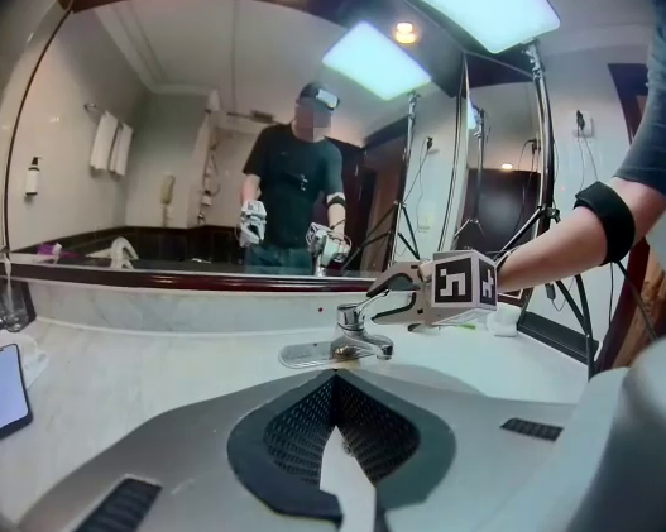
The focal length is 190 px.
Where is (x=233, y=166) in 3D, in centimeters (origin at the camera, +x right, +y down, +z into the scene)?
(-103.4, -105.1, 172.9)

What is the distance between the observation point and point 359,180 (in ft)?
6.51

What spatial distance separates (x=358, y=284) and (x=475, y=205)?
78.4 cm

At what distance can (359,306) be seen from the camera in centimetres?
35.9

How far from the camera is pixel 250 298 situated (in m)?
0.37

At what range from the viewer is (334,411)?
0.09 meters

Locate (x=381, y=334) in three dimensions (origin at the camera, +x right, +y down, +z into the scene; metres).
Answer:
(0.128, 0.182, 0.480)

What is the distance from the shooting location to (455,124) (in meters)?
0.80

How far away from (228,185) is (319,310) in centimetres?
193.9

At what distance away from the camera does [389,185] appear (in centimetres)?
193.8

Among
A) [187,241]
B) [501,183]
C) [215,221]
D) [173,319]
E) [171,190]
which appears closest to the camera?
[173,319]

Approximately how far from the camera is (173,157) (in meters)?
1.14

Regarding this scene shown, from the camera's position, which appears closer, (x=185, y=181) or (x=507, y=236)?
(x=507, y=236)

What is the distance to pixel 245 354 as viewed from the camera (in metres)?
0.32

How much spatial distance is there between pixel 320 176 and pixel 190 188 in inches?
45.22

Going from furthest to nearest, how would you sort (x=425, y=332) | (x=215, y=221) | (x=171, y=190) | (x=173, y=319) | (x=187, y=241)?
1. (x=215, y=221)
2. (x=187, y=241)
3. (x=171, y=190)
4. (x=425, y=332)
5. (x=173, y=319)

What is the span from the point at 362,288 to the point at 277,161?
802 millimetres

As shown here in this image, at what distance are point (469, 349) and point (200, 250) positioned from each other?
222.6 centimetres

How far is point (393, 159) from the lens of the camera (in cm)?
174.1

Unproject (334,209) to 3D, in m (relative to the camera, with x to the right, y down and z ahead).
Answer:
(0.006, -0.276, 0.899)

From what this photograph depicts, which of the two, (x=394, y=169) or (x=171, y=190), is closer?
(x=171, y=190)

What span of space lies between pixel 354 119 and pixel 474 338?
191.5cm

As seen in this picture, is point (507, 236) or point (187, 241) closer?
point (507, 236)
